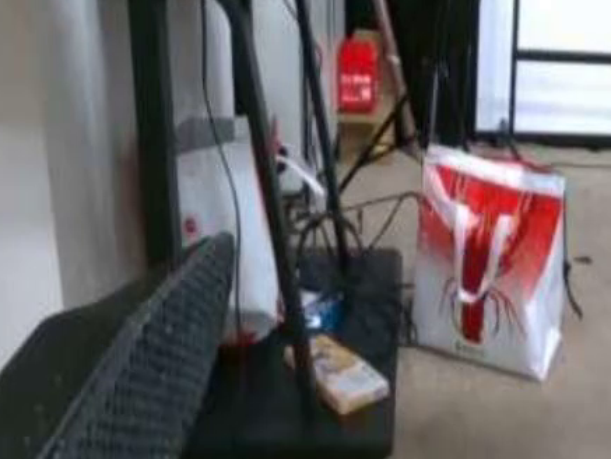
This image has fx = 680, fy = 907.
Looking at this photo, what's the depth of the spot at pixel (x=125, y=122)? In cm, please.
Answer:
~115 cm
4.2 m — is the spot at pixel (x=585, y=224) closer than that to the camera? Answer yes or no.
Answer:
yes
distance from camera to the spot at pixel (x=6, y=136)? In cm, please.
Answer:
~94 cm
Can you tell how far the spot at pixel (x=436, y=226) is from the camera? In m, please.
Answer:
~1.36 m
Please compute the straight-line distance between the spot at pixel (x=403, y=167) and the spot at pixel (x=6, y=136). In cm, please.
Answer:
~183 cm
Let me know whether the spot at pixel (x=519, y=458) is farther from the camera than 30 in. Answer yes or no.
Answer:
yes
